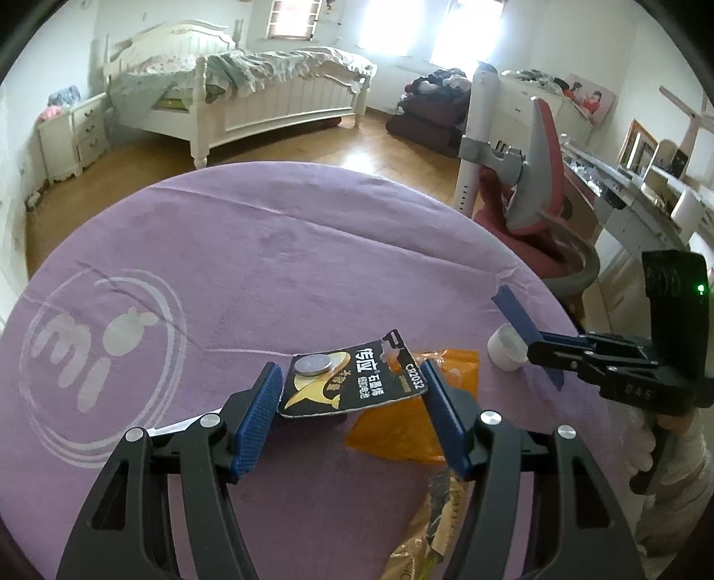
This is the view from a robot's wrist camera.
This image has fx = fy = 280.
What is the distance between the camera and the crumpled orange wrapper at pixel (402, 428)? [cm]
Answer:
12.5 centimeters
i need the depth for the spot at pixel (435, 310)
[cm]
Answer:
20.5 centimeters
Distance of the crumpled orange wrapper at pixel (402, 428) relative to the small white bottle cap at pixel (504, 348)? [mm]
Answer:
104 millimeters
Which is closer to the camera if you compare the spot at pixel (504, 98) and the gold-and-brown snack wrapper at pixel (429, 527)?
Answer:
the gold-and-brown snack wrapper at pixel (429, 527)
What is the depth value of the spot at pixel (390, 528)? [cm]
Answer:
10.0 centimeters
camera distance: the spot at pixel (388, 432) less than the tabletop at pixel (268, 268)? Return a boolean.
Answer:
true
